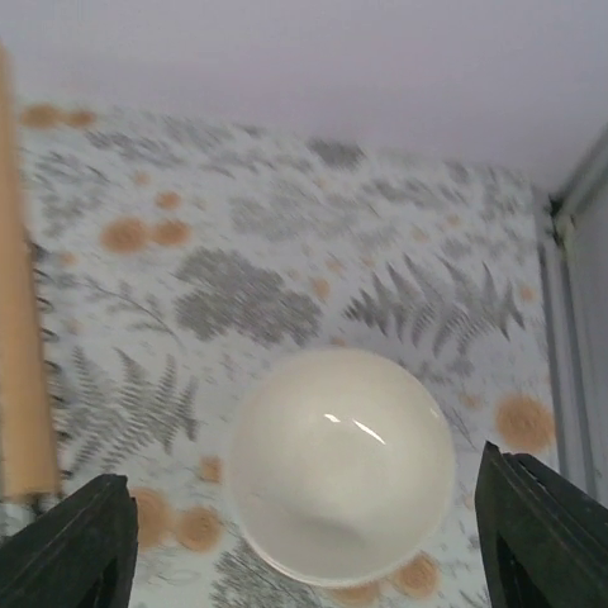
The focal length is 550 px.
How far is the white bowl at (x=342, y=462) from the end of the gripper fingers? Tell me briefly. 232 millimetres in a straight line.
